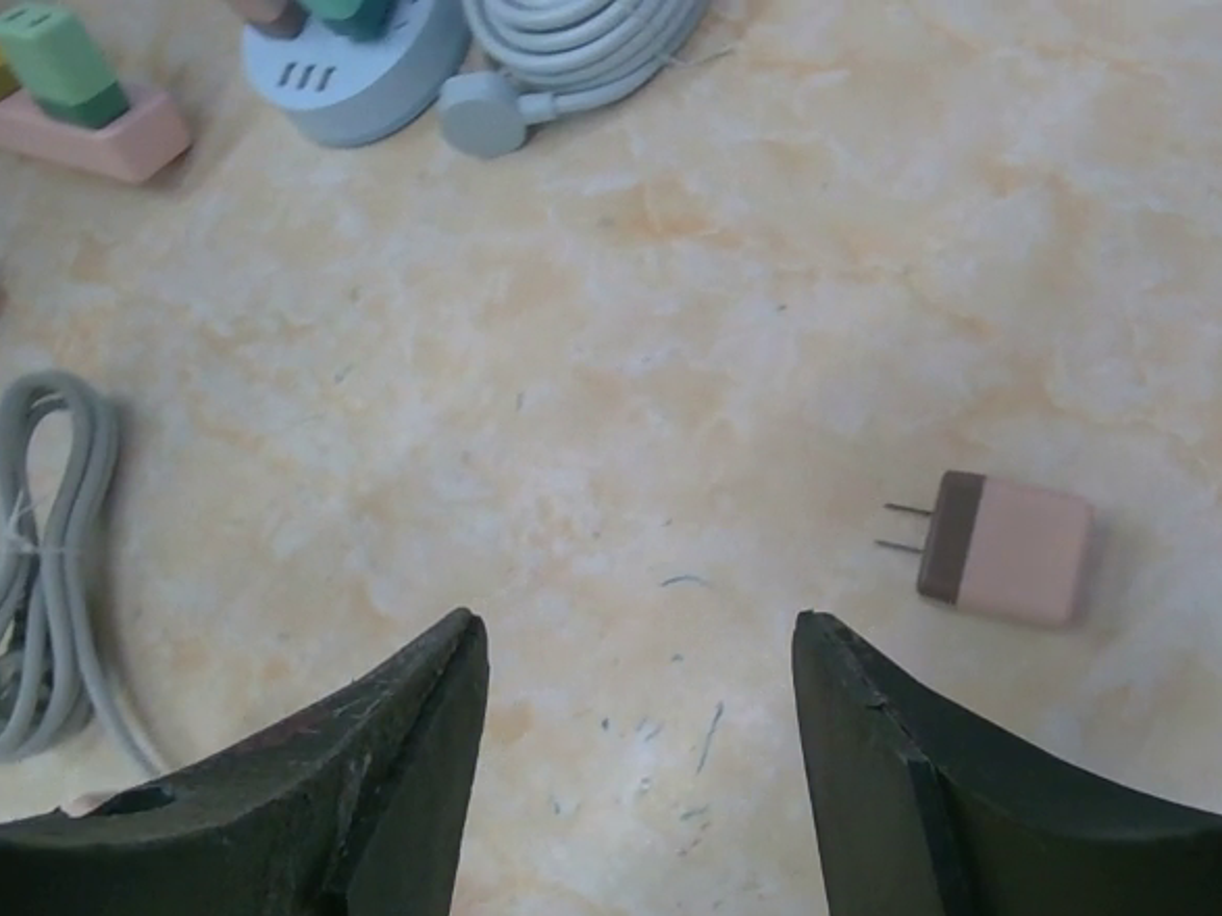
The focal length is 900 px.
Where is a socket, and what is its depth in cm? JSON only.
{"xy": [352, 88], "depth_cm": 39.5}
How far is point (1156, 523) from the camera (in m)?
0.281
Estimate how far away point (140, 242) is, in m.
0.460
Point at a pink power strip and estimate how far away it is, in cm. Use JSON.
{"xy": [138, 144], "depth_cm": 43.7}
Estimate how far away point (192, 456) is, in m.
0.414
